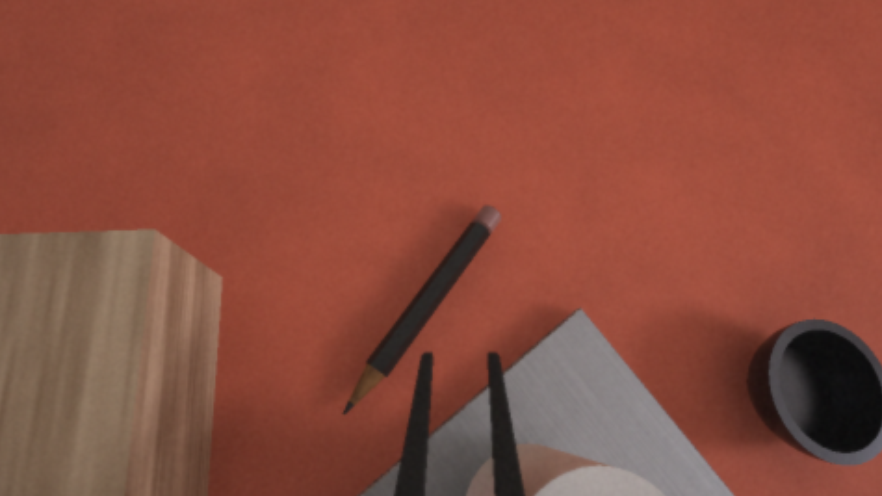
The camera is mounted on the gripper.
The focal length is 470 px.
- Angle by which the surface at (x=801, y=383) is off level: 0°
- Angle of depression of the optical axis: 72°
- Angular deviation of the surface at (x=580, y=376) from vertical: 90°
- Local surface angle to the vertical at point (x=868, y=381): 9°
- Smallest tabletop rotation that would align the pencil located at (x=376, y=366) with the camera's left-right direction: 55°
